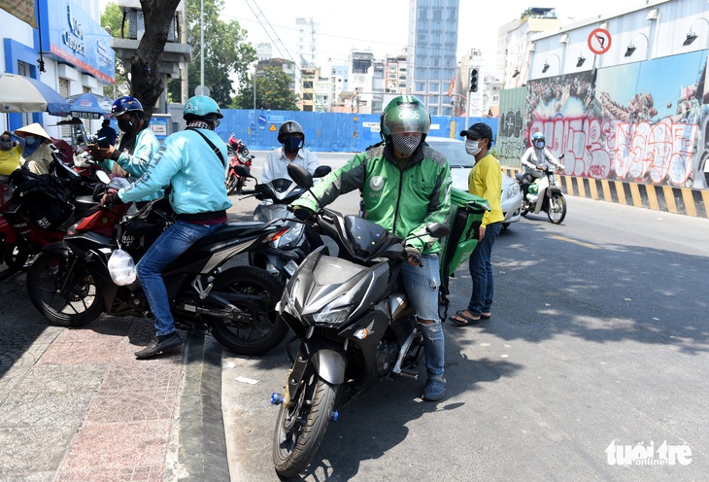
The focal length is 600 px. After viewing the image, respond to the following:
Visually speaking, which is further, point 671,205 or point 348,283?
point 671,205

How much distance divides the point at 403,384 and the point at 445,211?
4.46 ft

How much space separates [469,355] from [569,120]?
21.1 metres

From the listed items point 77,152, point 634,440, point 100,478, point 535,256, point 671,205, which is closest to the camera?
point 100,478

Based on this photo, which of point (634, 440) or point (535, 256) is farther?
point (535, 256)

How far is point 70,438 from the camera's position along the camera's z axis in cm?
340

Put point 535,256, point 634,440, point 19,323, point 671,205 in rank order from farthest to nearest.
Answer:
point 671,205, point 535,256, point 19,323, point 634,440

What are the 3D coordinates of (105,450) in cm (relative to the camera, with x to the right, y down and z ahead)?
(-134, 113, 325)

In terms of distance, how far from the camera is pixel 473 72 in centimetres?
2130

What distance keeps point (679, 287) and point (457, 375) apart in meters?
4.07

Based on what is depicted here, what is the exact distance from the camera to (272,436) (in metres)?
3.67

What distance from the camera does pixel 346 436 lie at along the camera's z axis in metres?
3.66

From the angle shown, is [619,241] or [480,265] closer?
[480,265]

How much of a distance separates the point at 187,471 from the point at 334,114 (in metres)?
42.4

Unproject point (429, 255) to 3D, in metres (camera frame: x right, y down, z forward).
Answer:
(0.50, 0.09, 3.99)

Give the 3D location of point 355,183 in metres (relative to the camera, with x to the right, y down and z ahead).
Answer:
(0.01, -0.39, 4.04)

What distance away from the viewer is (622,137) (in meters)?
20.7

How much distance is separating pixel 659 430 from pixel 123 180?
4.51m

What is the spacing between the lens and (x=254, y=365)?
4.77 metres

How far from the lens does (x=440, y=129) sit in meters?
46.3

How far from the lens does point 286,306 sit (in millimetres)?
3328

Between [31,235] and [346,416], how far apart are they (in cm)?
399

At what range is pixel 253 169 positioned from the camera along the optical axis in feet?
78.9
